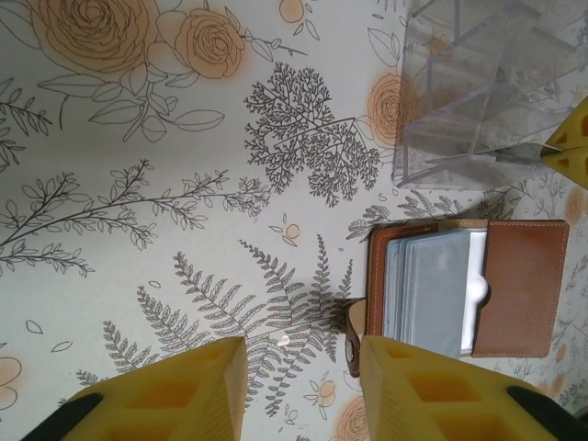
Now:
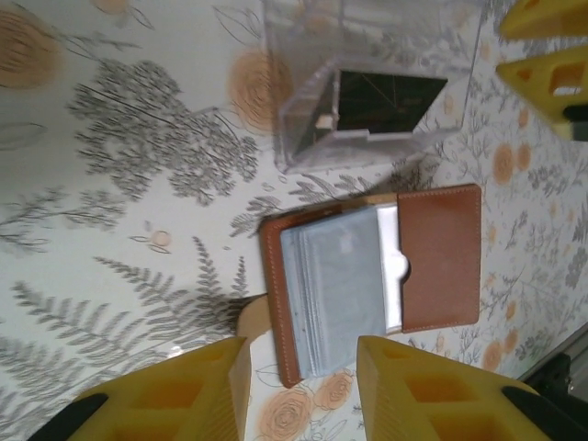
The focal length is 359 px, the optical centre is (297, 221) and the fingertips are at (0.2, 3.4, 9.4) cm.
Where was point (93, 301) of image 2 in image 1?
[230, 281]
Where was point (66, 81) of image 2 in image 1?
[247, 77]
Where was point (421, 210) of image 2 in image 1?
[508, 239]
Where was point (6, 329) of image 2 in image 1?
[162, 294]
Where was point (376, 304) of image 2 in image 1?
[456, 324]
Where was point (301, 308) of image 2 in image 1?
[394, 316]
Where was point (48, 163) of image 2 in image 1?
[221, 148]
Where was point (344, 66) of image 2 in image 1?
[489, 95]
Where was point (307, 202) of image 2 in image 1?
[410, 217]
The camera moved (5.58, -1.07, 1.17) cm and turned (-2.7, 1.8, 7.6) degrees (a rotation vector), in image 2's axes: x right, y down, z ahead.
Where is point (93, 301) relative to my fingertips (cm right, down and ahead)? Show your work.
Match in image 1: (230, 281)
Lens distortion: small
Corrected for the turn = (230, 281) rotated by (2.7, -1.8, -7.6) degrees = (226, 273)
Disparity in x = 226 - 93 = 133 px
Pixels from centre = 226 - 297 = -71 px
Depth = (focal length * move right - pixels from centre * move ahead) / disparity = (359 * 5.58 - (-71) * 1.17) / 133 = (2003.22 - (-83.07)) / 133 = 2086.29 / 133 = 15.7 cm
Right of the camera = (x - centre x) * depth / focal length = (93 - 297) * 15.7 / 359 = -8.9 cm
Down from the camera = (y - centre y) * depth / focal length = (301 - 221) * 15.7 / 359 = 3.5 cm
Offset = (right, down, depth) - fingertips = (-8.9, 3.5, 15.7) - (0.2, 3.4, 9.4) = (-9.1, 0.1, 6.3) cm
Between the fingers? no
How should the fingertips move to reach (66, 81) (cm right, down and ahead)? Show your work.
Match in image 1: (247, 77)
Lens distortion: small
Corrected for the turn = (247, 77) rotated by (2.7, -1.8, -7.6) degrees = (214, 65)
Disparity in x = 214 - 66 = 148 px
Pixels from centre = 214 - 297 = -83 px
Depth = (focal length * move right - pixels from centre * move ahead) / disparity = (359 * 5.58 - (-83) * 1.17) / 148 = (2003.22 - (-97.11)) / 148 = 2100.33 / 148 = 14.2 cm
Right of the camera = (x - centre x) * depth / focal length = (66 - 297) * 14.2 / 359 = -9.1 cm
Down from the camera = (y - centre y) * depth / focal length = (81 - 221) * 14.2 / 359 = -5.5 cm
Offset = (right, down, depth) - fingertips = (-9.1, -5.5, 14.2) - (0.2, 3.4, 9.4) = (-9.3, -8.9, 4.8) cm
Between the fingers? no
